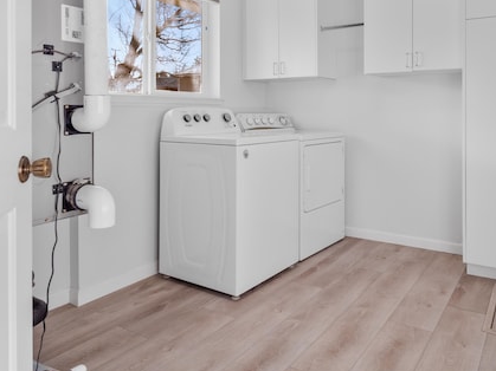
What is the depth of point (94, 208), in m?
1.625
